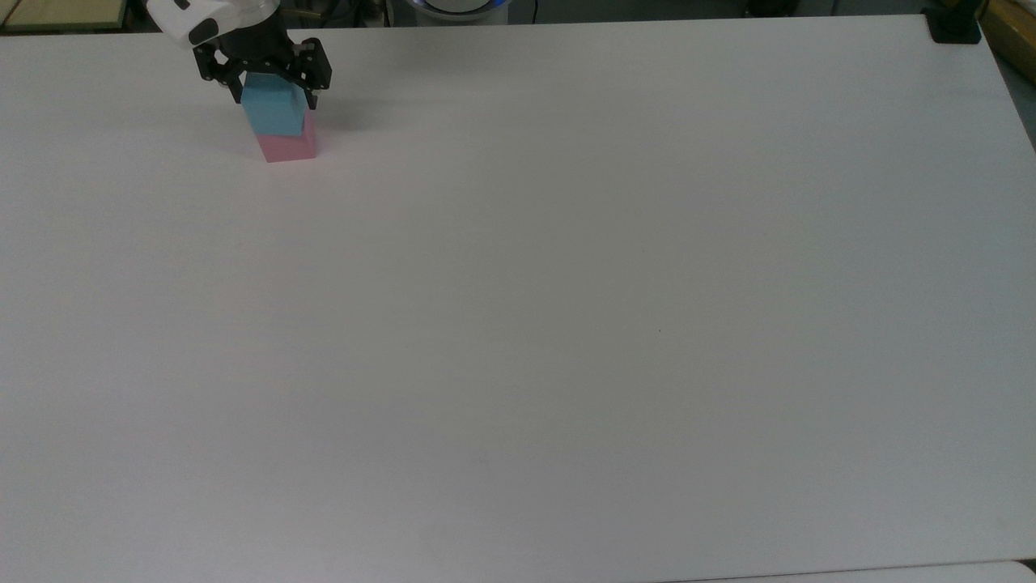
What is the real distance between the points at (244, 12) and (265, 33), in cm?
4.6
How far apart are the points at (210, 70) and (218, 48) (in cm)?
4.1
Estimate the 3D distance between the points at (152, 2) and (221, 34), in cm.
7.1
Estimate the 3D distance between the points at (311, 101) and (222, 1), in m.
0.200
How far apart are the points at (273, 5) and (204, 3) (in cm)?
7.1
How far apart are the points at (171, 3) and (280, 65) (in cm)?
14.3
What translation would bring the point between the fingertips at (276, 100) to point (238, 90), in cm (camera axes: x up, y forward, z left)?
0.8, -1.6, 4.2
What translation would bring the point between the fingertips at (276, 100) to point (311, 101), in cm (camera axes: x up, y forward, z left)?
-0.6, -1.7, -4.9
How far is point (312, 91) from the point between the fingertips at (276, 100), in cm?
6.1
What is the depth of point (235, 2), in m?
0.719
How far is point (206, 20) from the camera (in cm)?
71.7
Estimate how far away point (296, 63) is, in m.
0.863
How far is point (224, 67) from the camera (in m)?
0.874
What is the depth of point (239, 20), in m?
0.738
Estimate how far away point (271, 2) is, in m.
0.748
